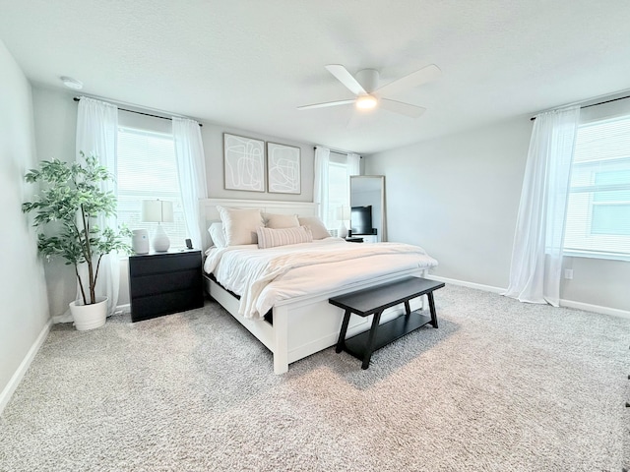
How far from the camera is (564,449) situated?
126cm

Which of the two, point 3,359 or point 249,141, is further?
point 249,141

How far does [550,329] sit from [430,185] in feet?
8.85

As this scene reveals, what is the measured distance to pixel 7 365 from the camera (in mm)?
1646

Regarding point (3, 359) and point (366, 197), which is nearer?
point (3, 359)

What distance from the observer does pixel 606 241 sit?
9.75 ft

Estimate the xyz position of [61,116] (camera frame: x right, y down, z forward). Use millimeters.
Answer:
(-2691, -1270, 2711)

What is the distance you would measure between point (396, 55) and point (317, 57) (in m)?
0.64

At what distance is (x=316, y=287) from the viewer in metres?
1.94

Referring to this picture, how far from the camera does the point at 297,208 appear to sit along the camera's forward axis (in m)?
4.47

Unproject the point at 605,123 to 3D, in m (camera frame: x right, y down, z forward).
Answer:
(3.36, -1.30, 2.95)

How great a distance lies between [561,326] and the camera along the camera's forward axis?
264cm

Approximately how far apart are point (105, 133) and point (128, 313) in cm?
207

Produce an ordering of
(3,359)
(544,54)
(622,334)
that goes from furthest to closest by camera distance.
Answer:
1. (622,334)
2. (544,54)
3. (3,359)

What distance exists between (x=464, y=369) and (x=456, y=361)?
0.33ft

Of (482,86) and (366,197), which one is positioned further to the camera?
(366,197)

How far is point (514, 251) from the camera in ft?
11.6

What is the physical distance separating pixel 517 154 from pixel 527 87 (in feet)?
3.91

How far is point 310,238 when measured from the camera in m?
3.47

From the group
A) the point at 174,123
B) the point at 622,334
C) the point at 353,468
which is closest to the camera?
the point at 353,468

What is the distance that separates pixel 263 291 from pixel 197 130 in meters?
2.71

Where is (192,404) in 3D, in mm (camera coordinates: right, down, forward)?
(-750, 1034, 1563)

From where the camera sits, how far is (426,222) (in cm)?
464
